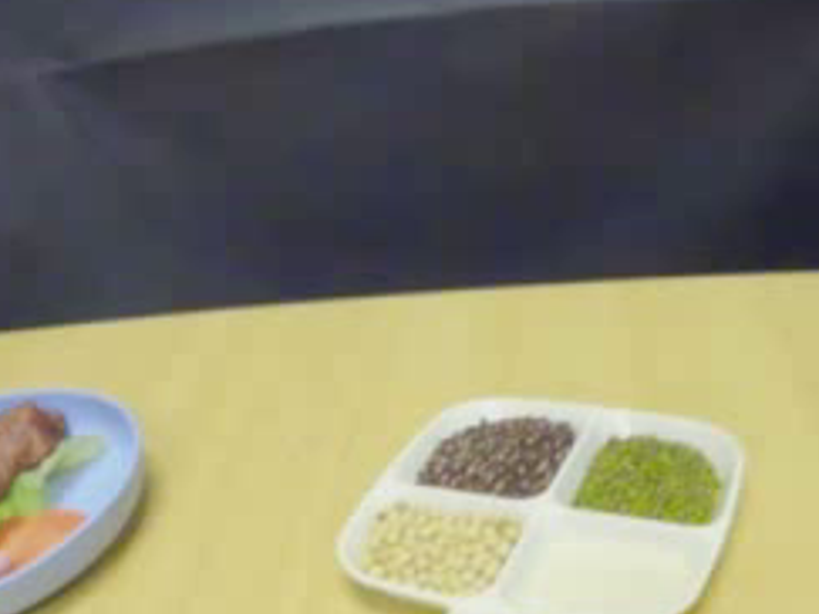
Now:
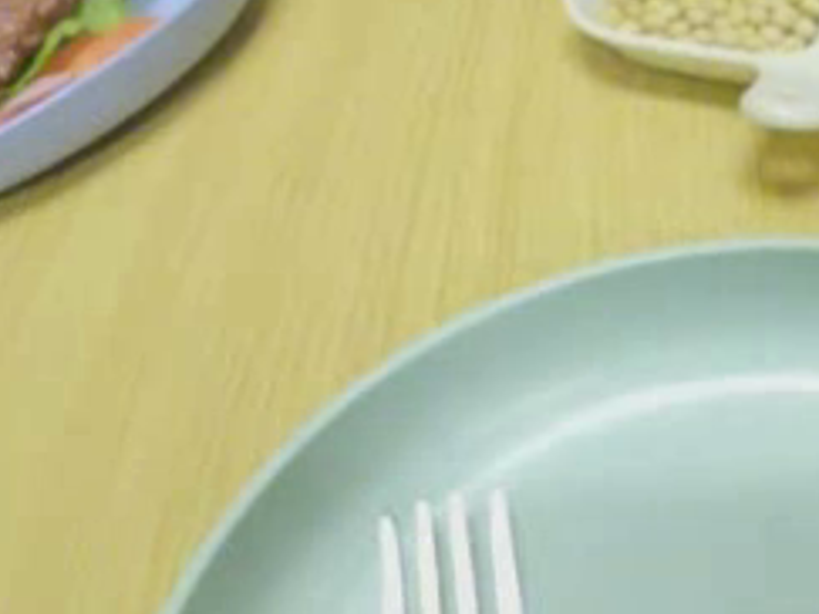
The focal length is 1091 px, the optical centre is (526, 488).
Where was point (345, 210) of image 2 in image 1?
out of view
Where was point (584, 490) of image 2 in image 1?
out of view
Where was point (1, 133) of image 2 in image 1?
out of view
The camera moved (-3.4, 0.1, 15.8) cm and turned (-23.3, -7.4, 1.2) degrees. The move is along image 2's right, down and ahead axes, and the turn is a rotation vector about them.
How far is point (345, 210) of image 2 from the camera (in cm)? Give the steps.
In image 1: out of view, so can't triangulate
Depth: about 26.4 cm
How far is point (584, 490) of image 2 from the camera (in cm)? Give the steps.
In image 1: out of view, so can't triangulate
Depth: about 19.1 cm
